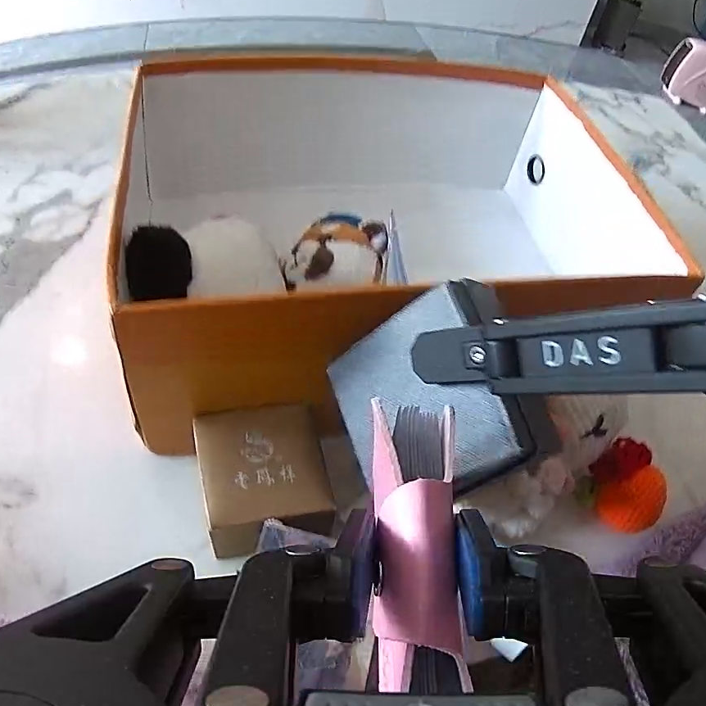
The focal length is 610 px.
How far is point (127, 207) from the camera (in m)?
0.276
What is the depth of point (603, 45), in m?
1.924
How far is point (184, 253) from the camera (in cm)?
27.0
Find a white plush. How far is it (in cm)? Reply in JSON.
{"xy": [590, 429], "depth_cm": 29.1}
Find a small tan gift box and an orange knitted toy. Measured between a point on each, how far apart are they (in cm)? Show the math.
Small tan gift box: pixel (262, 478), depth ≈ 26.3 cm
Orange knitted toy: pixel (631, 495), depth ≈ 32.2 cm
Difference across the image ≈ 18.9 cm
Depth difference = 32.2 − 26.3 = 5.9 cm
Total distance = √(difference across the image² + depth difference²) = √(18.9² + 5.9²) = 19.8 cm
